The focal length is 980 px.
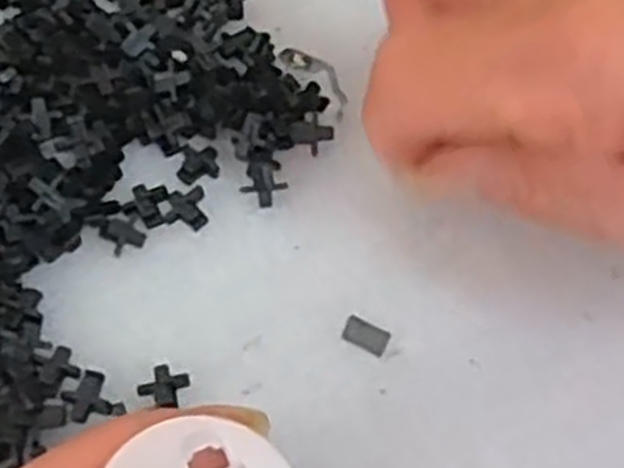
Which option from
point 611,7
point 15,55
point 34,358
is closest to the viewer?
point 611,7

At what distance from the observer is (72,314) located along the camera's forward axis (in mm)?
217

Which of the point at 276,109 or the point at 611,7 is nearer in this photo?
the point at 611,7

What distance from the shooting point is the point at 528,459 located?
8.42 inches

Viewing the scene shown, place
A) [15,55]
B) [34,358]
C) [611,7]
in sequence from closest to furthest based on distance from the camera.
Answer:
[611,7] < [34,358] < [15,55]

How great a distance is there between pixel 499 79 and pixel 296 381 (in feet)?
0.277

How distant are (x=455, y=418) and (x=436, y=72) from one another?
8.0 centimetres

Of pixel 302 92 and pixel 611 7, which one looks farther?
pixel 302 92

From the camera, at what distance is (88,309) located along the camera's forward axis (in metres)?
0.218

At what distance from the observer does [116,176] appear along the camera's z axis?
22.8cm

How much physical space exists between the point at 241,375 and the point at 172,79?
7.0cm

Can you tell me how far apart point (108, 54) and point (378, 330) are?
93mm

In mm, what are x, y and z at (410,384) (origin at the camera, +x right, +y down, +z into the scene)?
(22, 33, 219)

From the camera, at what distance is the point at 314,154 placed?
0.234m

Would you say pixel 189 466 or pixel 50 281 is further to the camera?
pixel 50 281

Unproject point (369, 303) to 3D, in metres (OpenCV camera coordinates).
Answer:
(0.013, 0.015, 0.224)

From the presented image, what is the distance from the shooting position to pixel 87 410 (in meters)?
0.207

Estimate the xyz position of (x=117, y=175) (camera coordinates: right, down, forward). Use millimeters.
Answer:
(-46, -14, 229)

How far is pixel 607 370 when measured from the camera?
22.1 centimetres

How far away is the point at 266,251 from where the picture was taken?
0.227 m

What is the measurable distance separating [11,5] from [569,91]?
14.7cm

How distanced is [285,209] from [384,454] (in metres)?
0.059

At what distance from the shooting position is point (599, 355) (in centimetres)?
22.2
